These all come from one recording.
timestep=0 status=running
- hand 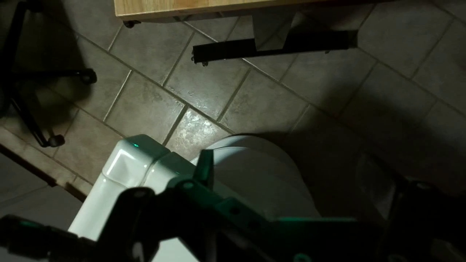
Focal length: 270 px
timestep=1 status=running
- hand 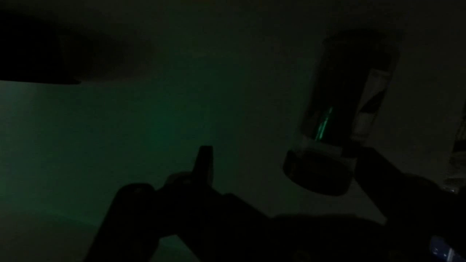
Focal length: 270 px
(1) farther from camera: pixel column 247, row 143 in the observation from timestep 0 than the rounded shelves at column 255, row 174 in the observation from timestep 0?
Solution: Yep
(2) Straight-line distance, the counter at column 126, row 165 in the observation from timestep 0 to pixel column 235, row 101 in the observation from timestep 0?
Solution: 3 ft
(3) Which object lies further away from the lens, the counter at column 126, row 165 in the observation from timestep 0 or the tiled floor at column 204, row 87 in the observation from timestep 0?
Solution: The tiled floor
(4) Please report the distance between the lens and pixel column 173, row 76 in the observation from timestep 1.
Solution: 1 ft
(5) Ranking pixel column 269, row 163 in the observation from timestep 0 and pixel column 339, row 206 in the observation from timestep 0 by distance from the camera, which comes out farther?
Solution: Pixel column 339, row 206 in the observation from timestep 0
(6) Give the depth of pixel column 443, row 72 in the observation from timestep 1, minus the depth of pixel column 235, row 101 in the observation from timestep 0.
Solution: -3 ft
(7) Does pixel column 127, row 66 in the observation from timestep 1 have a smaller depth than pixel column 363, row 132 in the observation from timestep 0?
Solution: Yep
